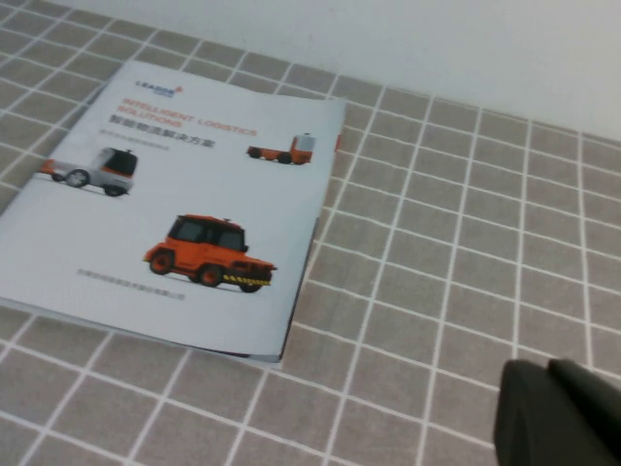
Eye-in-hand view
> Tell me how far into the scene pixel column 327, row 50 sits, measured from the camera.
59.9 cm, roughly.
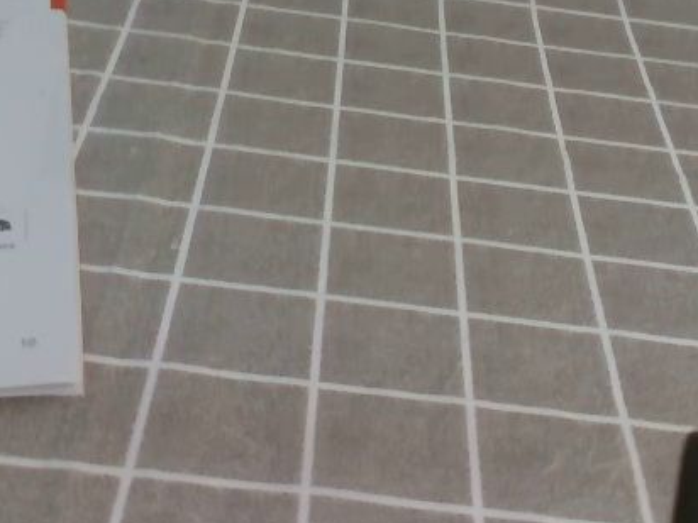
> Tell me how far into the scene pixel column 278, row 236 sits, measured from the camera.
36.5 cm, roughly.
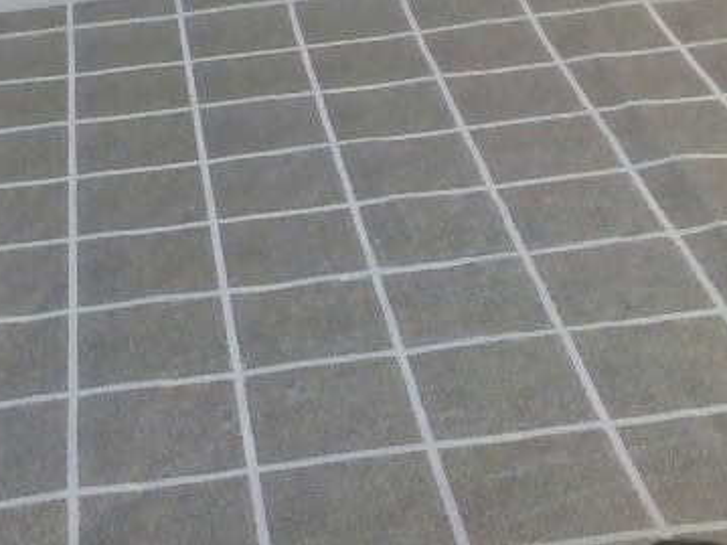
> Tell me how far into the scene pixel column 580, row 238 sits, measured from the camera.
40.7 cm, roughly.
